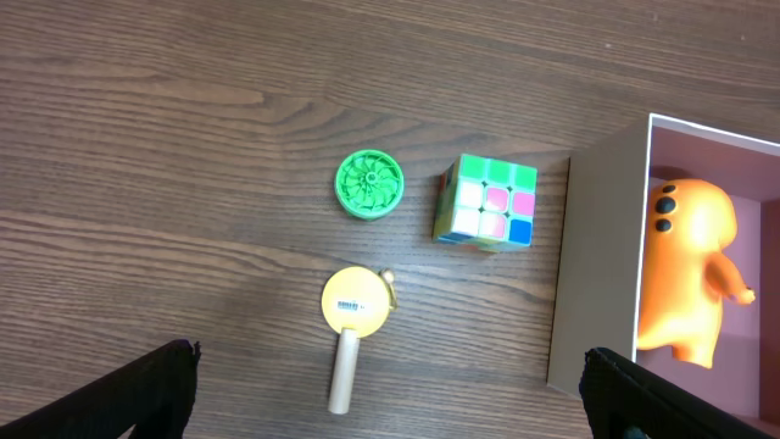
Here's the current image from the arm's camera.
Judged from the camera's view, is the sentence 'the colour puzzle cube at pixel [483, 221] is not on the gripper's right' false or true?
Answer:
false
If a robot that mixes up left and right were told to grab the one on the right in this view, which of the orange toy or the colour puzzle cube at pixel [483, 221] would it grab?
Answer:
the colour puzzle cube
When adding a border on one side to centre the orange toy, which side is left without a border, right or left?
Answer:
left
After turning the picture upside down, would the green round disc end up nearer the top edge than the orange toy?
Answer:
no
